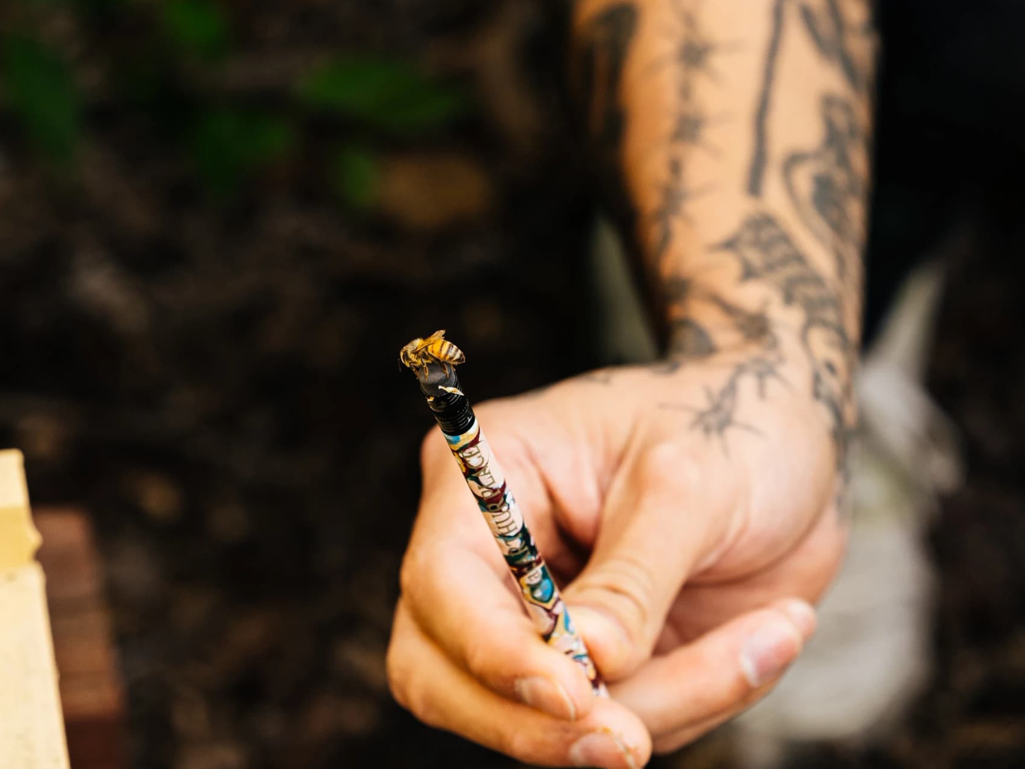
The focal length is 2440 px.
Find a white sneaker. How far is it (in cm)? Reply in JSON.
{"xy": [879, 521], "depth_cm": 88.8}
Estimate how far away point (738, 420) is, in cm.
59.8
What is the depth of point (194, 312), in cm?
101.5
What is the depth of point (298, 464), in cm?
97.6
